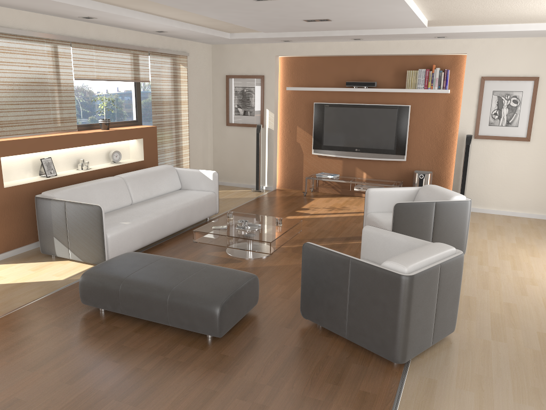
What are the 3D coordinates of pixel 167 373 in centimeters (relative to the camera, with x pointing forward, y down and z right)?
(300, 107, -67)

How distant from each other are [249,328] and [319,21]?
3492mm

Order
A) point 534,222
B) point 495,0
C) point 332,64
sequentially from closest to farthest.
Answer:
1. point 495,0
2. point 534,222
3. point 332,64

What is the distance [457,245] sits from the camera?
16.6ft

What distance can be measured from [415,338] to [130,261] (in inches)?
90.8

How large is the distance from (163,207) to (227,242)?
1072 mm

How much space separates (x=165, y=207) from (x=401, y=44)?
14.2 ft

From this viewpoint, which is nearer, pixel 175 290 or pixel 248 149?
pixel 175 290

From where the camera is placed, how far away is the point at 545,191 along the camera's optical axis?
6.78 metres

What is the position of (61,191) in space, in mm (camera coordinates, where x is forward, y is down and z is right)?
(4885, -135, -2190)

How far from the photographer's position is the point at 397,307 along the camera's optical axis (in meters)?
2.97

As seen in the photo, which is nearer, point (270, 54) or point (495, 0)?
point (495, 0)

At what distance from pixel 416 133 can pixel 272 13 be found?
12.0 ft

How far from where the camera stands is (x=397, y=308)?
2972 mm

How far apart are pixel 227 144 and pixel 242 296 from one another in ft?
17.9

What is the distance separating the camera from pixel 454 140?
24.1 ft

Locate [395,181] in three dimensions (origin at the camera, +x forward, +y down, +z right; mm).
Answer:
(7672, -376, 1986)

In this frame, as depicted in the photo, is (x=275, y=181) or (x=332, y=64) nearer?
(x=332, y=64)

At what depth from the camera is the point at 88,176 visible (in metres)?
5.89

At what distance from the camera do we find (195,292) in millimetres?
3390

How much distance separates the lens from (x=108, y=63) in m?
6.10

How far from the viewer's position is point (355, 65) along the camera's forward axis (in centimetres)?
771

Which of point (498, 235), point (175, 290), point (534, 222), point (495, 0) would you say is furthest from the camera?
point (534, 222)
